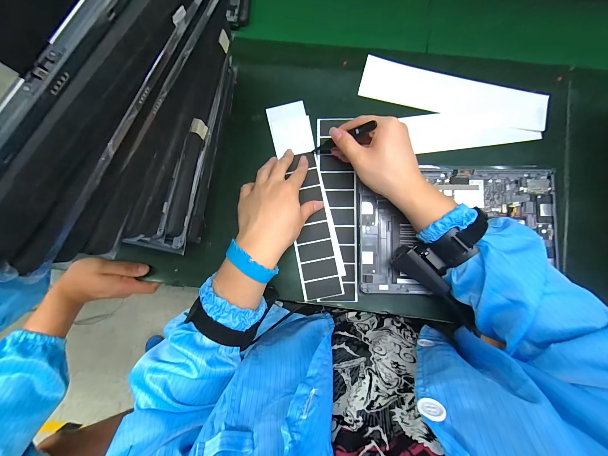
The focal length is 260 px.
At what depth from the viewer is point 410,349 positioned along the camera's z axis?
1.038 ft

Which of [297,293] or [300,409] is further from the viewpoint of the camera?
[297,293]

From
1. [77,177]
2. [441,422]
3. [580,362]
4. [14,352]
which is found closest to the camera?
[77,177]

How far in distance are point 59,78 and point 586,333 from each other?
42.1cm

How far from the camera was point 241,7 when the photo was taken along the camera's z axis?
0.412 metres

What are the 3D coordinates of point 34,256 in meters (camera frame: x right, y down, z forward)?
(-0.151, 0.016, 0.147)

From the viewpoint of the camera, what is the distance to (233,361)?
0.939 feet

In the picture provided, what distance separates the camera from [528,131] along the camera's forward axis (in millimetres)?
380

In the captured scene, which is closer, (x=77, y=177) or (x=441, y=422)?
(x=77, y=177)

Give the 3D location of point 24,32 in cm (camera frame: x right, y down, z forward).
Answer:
(-11.5, -8.0, 10.7)

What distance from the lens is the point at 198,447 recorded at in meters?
0.196

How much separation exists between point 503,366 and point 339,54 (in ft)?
1.429

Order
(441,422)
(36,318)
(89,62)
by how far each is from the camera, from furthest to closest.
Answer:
(36,318) > (441,422) > (89,62)

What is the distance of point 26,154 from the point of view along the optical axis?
0.384 ft

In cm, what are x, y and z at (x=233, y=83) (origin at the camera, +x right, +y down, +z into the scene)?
(-10.6, -21.7, 39.2)

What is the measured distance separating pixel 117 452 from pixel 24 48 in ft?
1.065

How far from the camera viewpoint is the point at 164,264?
38.4 cm

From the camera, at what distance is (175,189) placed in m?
0.271

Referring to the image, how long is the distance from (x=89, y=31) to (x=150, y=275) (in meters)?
0.335

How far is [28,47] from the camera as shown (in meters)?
0.111

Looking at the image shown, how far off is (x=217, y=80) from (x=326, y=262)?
264mm

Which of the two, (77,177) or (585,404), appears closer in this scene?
(77,177)

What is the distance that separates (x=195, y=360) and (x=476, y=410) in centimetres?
24.2
